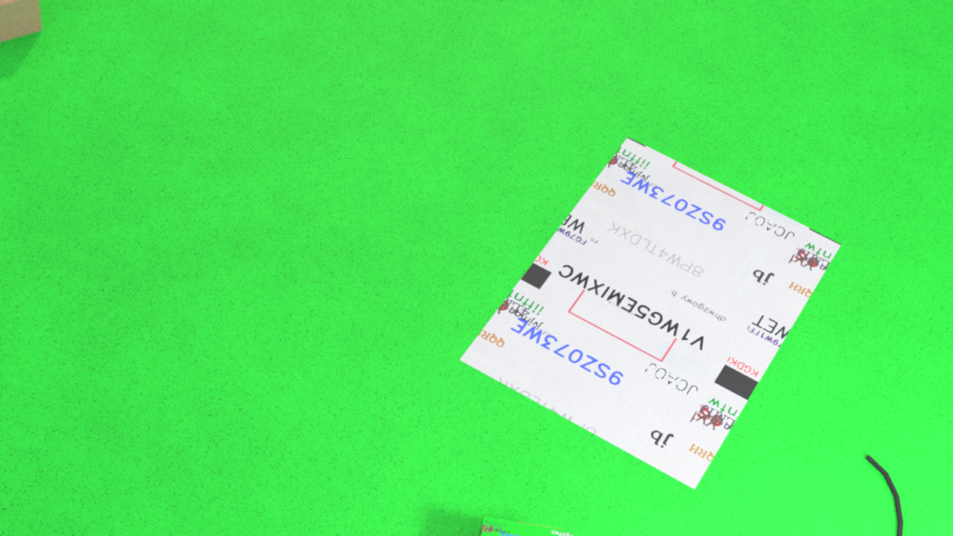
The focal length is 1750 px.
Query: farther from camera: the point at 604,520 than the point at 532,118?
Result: No
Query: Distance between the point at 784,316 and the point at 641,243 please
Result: 0.13 metres
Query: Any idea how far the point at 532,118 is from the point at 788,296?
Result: 0.28 metres
